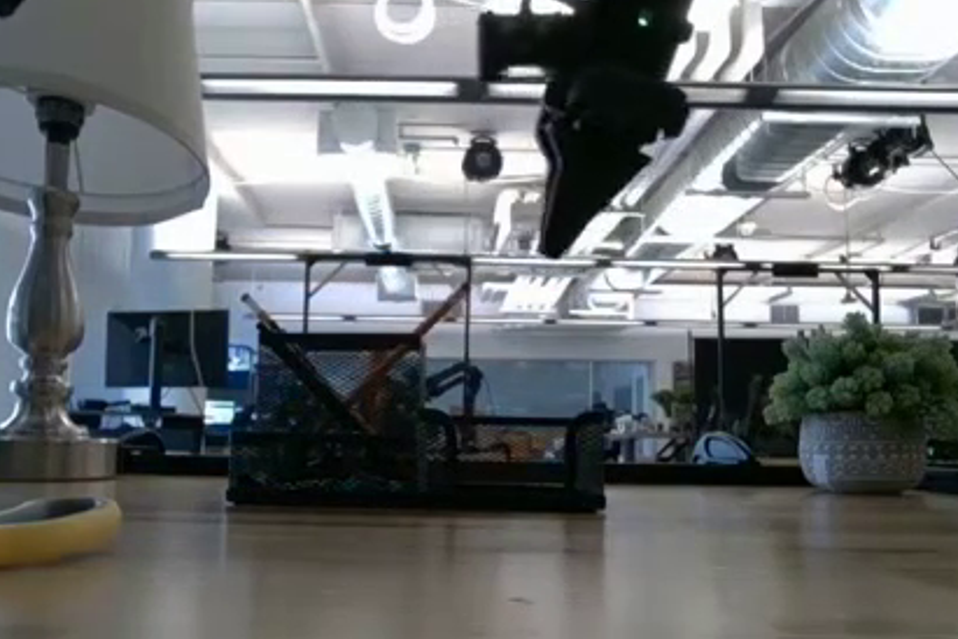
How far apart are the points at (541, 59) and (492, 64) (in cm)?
2.7
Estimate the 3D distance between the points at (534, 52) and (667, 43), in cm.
7.5
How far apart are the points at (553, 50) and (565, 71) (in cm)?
1.3
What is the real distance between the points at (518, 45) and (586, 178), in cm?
8.2
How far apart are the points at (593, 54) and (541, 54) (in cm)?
2.9
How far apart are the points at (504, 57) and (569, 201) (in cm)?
8.8
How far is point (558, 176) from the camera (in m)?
0.434
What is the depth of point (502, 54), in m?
0.422
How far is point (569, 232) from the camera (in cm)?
44.9
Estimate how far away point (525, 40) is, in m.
0.403
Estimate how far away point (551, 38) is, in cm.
40.8
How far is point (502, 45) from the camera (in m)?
0.404
